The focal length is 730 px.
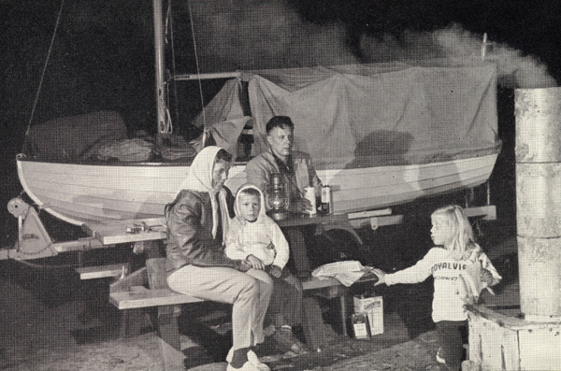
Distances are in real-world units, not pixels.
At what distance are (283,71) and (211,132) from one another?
129 centimetres

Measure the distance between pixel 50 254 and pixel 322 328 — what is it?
372 centimetres

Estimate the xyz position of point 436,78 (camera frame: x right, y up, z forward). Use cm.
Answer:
(202, 138, 945)

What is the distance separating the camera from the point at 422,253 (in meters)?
9.73

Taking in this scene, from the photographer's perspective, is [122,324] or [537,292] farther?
[122,324]

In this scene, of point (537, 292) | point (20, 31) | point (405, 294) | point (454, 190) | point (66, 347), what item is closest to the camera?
point (537, 292)

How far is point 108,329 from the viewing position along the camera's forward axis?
275 inches

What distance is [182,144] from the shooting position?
895 centimetres

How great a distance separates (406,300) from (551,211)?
3.55m

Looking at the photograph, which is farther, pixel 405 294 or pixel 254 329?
pixel 405 294

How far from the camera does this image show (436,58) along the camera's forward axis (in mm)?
10328

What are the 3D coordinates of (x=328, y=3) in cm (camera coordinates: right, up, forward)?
(111, 420, 1677)

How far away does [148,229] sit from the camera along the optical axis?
6.44 meters

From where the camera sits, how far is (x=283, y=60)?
12.5 m

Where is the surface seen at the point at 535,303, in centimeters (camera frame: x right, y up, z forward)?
(152, -70, 434)

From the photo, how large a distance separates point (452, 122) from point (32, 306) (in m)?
5.59

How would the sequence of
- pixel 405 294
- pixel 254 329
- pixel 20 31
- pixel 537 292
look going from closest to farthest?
pixel 537 292 < pixel 254 329 < pixel 405 294 < pixel 20 31

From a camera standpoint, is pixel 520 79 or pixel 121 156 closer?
pixel 520 79

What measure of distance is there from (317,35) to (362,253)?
283 inches

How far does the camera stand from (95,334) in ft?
22.5

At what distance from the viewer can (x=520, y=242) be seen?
14.5 feet

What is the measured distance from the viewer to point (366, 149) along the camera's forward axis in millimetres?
8938

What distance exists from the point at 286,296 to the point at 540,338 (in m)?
2.05
